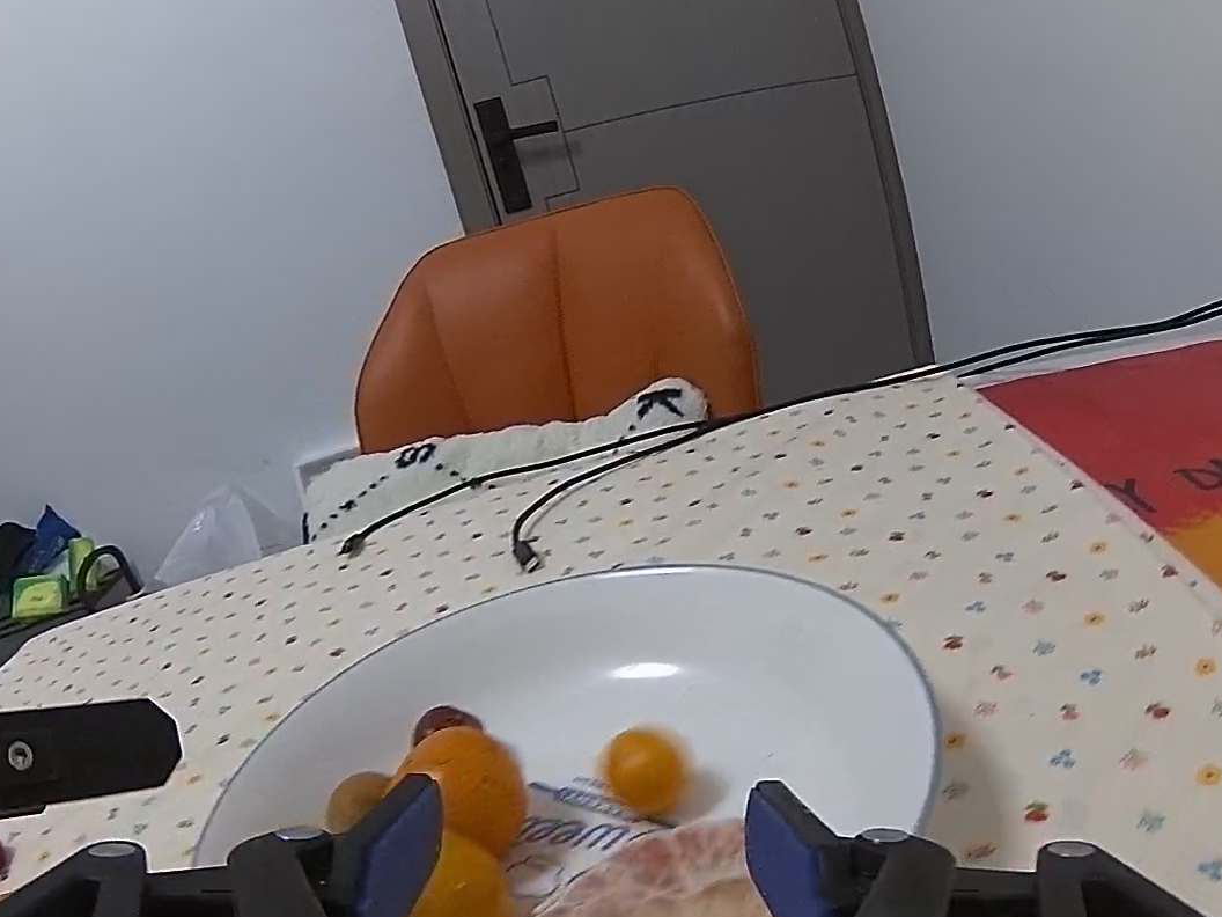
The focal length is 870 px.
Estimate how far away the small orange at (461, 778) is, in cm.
24.4
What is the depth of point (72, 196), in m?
1.526
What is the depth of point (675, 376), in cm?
84.7
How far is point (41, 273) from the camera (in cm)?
159.3
